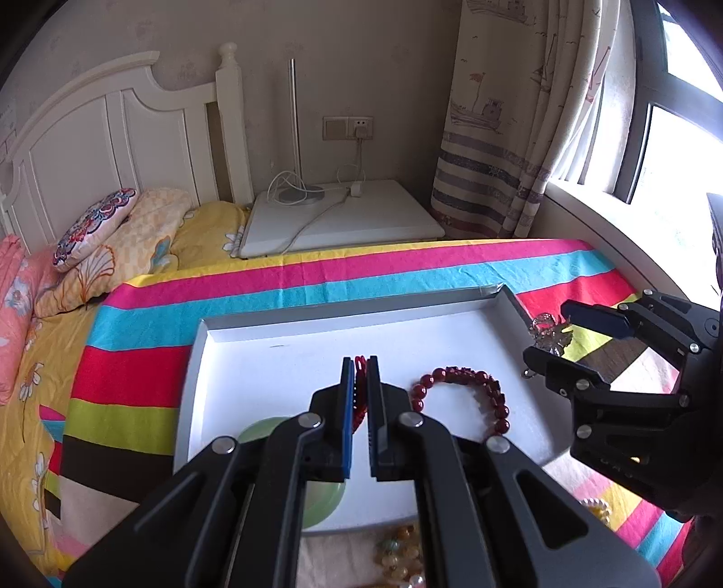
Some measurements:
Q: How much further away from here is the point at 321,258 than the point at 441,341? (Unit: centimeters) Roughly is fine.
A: 9 centimetres
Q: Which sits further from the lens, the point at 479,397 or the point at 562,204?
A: the point at 562,204
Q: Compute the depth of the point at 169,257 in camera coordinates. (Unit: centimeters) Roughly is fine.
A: 63 centimetres
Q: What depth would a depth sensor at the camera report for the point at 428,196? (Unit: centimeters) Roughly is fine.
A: 106 centimetres
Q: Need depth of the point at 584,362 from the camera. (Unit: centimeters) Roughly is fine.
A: 21 centimetres
